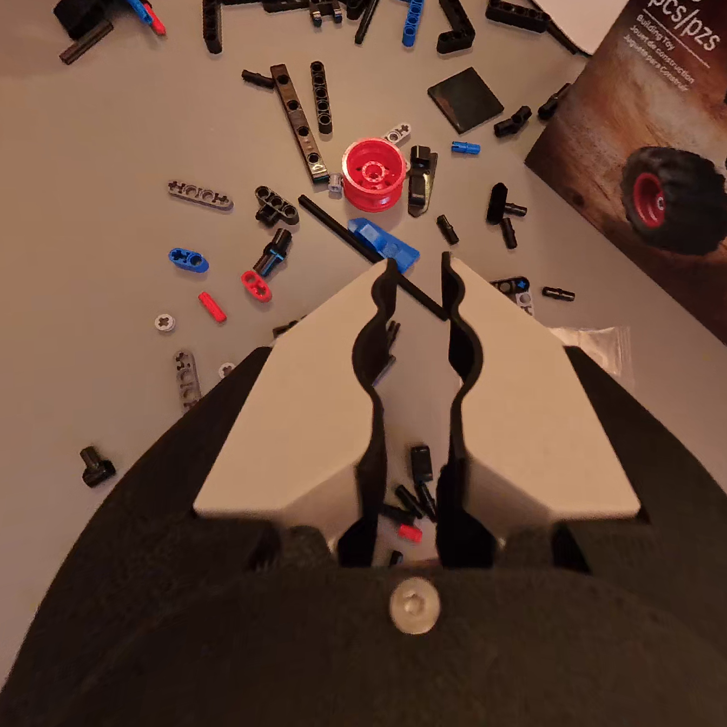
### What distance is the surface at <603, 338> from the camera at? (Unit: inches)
8 inches

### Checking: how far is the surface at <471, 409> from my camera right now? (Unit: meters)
0.08 meters

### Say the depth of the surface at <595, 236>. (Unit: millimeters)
217 millimeters

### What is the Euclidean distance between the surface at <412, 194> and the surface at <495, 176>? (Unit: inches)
2 inches

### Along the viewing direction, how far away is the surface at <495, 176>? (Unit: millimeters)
221 millimeters

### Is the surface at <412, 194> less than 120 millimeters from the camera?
no

